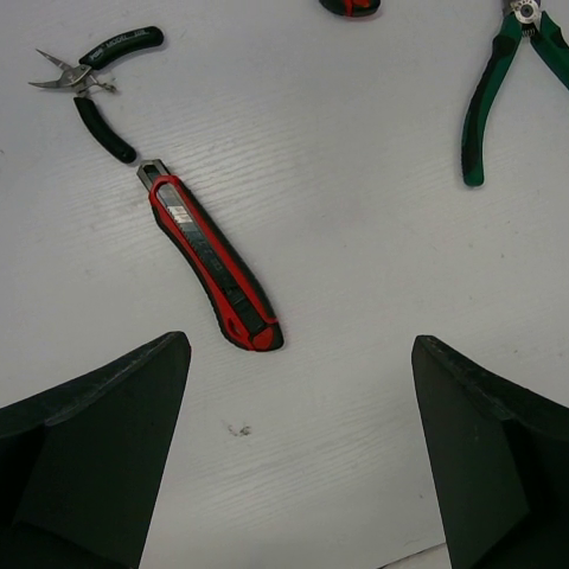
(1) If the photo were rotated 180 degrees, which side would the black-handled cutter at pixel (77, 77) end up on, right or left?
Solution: Right
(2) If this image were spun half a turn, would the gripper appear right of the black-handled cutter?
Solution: No
